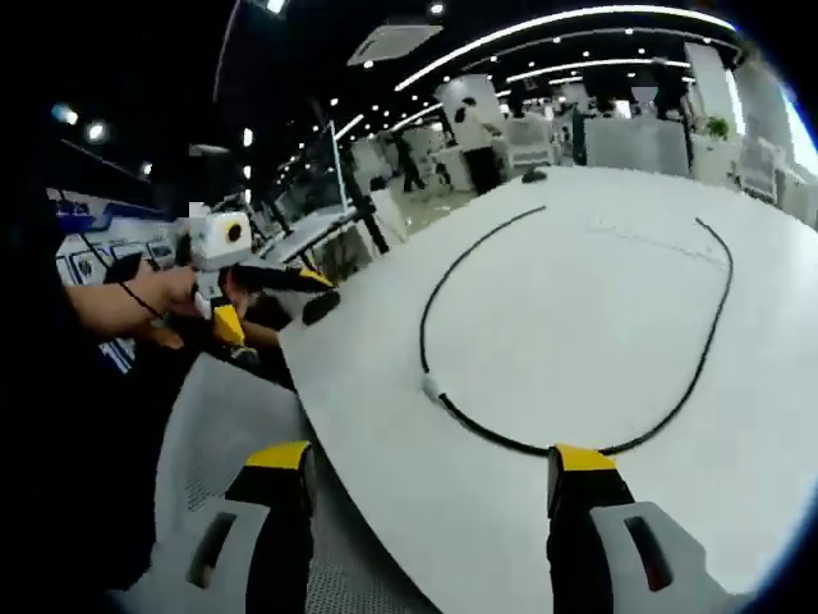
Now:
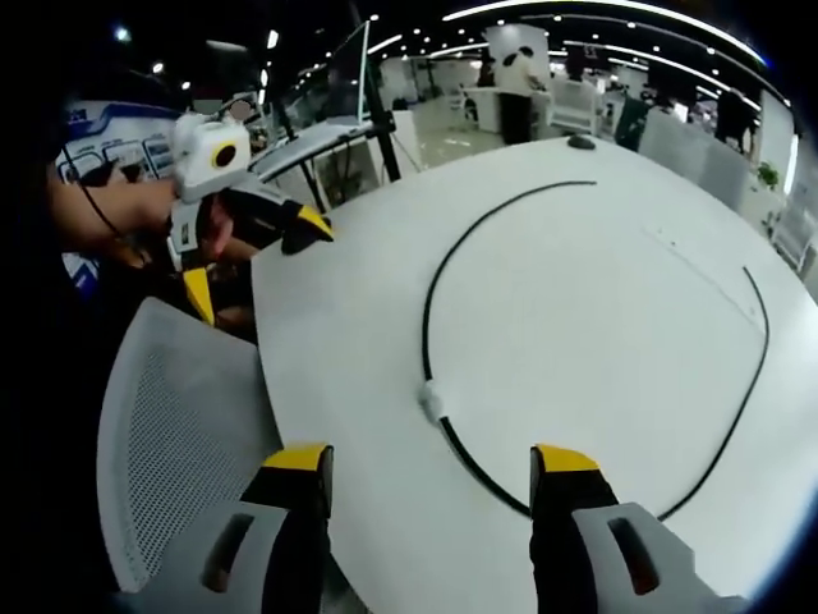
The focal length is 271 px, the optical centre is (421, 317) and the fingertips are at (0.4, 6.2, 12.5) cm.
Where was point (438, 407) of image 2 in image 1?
[435, 388]
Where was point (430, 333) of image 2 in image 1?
[426, 346]
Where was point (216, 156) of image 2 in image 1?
[227, 233]
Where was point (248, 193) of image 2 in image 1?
[254, 267]
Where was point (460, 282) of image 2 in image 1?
[447, 311]
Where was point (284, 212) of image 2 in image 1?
[287, 275]
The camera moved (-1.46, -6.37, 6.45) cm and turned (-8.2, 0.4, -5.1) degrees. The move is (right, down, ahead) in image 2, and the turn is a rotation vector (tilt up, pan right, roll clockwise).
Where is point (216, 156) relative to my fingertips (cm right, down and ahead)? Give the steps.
In image 1: (227, 233)
Lens distortion: too large to triangulate
Depth by eye: about 14.9 cm
Right of the camera: about -17.4 cm
Down from the camera: about -13.7 cm
Offset = (right, down, depth) - fingertips = (-17.4, -13.7, 14.9) - (0.4, 6.2, 12.5) = (-17.8, -19.9, 2.4) cm
Would the fingertips close on that exact spot? no
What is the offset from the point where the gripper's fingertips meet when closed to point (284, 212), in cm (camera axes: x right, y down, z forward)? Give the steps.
In image 1: (287, 275)
Lens distortion: too large to triangulate
Depth by eye: about 23.9 cm
Right of the camera: about -14.1 cm
Down from the camera: about -10.8 cm
Offset = (right, down, depth) - fingertips = (-14.1, -10.8, 23.9) - (0.4, 6.2, 12.5) = (-14.5, -17.0, 11.4) cm
Would the fingertips close on that exact spot? no
